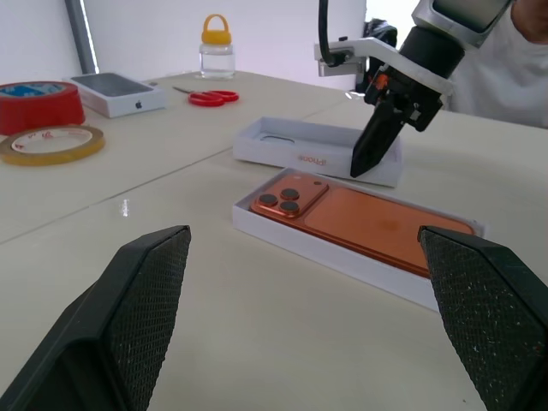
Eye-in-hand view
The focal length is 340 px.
Compared with the spot at pixel 124,288, is the spot at pixel 233,102 farther from the camera? -> yes
Is the camera closer to the spot at pixel 442,44 than to the spot at pixel 290,137? -> yes
Using depth, how far is the spot at pixel 233,102 from the spot at pixel 288,125 (meters)? Round it. Digits only. -> 0.20
In three-dimensional space, how far apart are the spot at pixel 404,201 and the spot at pixel 347,243 (meters)? Round it. Digits only. -> 0.08
Find the distance between the spot at pixel 347,243 and the camera. [meters] Round it. Digits only. -> 0.22
Which one's further back, the spot at pixel 404,201 or the spot at pixel 288,125? -> spot at pixel 288,125
distance from the spot at pixel 442,44 to the spot at pixel 124,288 (meters)? Round it. Digits only. -> 0.28
